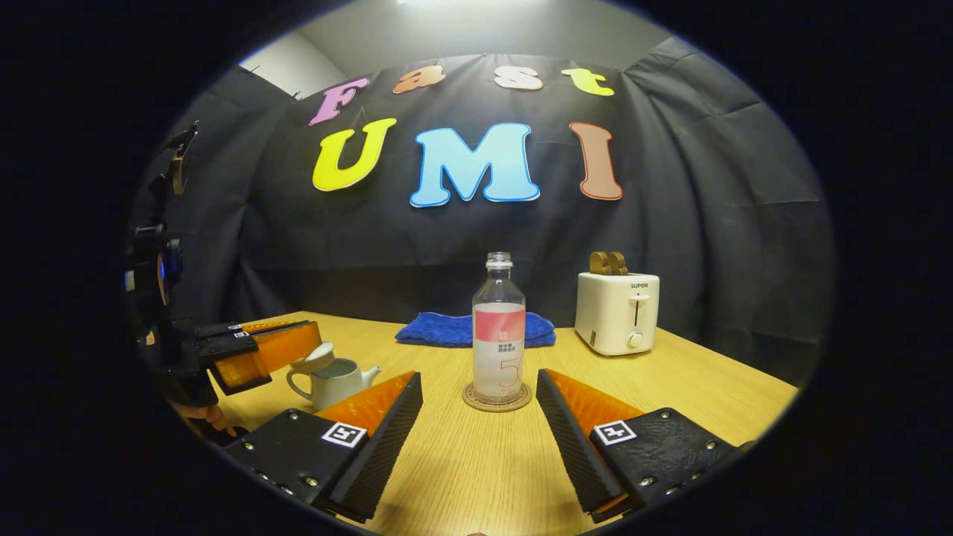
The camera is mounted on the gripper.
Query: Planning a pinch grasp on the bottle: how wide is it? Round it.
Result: 2 inches
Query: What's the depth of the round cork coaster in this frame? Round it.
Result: 10 inches
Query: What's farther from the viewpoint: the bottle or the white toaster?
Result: the white toaster
